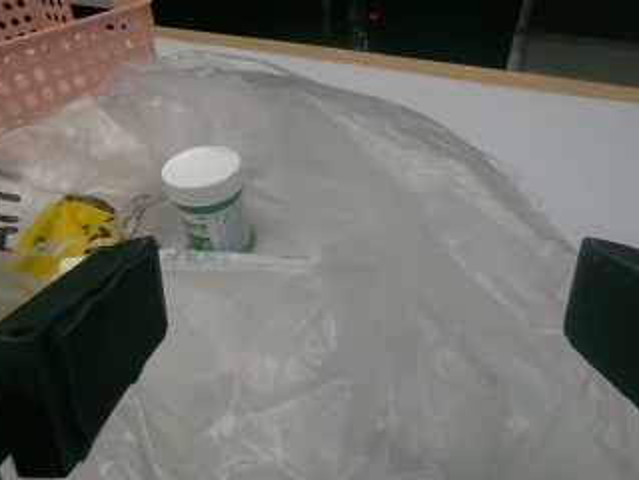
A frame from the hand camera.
Q1. Which of the two, the surface at column 300, row 219 or the basket @ column 14, row 65, is further from the camera?
A1. the basket @ column 14, row 65

Q2. Which is nearest the camera out of the bottle @ column 206, row 199 and the surface at column 132, row 215?
A2. the bottle @ column 206, row 199

Q3. Relative to the camera, is the surface at column 484, row 259 farther off than the surface at column 596, row 405? Yes or no?
A3. yes

Q4. Between the surface at column 312, row 459 and the surface at column 610, row 227, which is nearer the lens?
A4. the surface at column 312, row 459

Q5. So how far away from us is the surface at column 538, row 41 in this picture, in centimetres?
A5. 145.2 centimeters

Q6. From the bottle @ column 206, row 199, how far is the basket @ column 14, row 65, in centimetres?
A6. 24.2 centimeters

